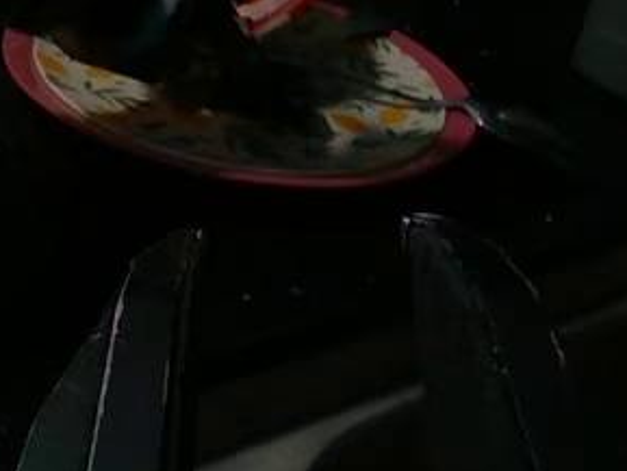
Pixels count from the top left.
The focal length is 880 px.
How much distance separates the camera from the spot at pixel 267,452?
I'd estimate 27.6 centimetres.
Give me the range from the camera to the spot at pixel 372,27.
Close to 45.5 centimetres.
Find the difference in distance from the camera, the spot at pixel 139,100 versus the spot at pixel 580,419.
It's 29.0 centimetres deeper.
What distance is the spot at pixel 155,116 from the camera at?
It's roughly 36.0 centimetres from the lens.
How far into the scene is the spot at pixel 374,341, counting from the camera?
The spot at pixel 374,341 sits about 30.8 centimetres away.
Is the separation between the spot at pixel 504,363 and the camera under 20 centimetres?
Yes
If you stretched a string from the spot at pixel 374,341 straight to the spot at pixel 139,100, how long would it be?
The distance is about 14.6 centimetres.
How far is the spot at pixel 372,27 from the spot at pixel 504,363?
It's about 39.2 centimetres.
